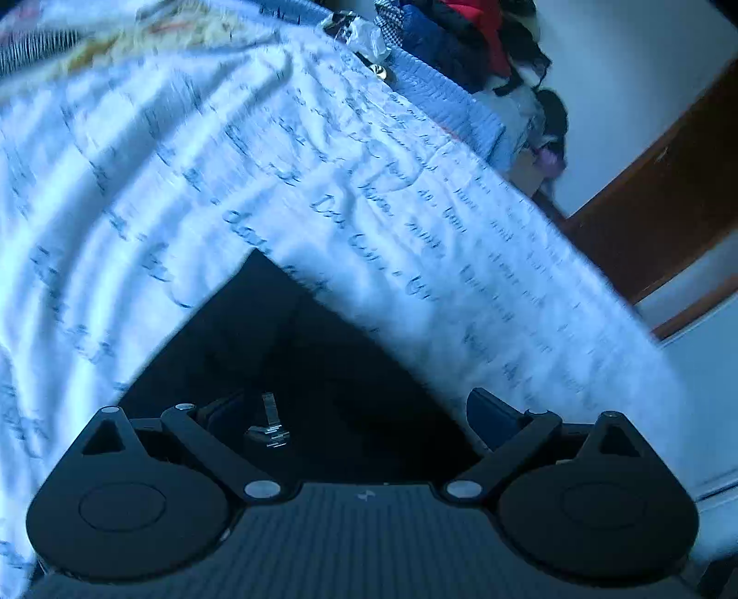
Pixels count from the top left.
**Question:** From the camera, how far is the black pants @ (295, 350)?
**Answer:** The estimated depth of the black pants @ (295, 350) from the camera is 20.7 centimetres.

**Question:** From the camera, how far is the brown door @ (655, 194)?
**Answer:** The estimated depth of the brown door @ (655, 194) from the camera is 151.7 centimetres.

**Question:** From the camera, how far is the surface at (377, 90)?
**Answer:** The estimated depth of the surface at (377, 90) from the camera is 47.6 centimetres.

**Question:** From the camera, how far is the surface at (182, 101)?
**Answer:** The estimated depth of the surface at (182, 101) from the camera is 25.8 centimetres.

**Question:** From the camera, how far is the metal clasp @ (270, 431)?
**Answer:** The estimated depth of the metal clasp @ (270, 431) from the camera is 17.4 centimetres.

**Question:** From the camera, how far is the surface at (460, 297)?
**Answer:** The estimated depth of the surface at (460, 297) from the camera is 30.3 centimetres.

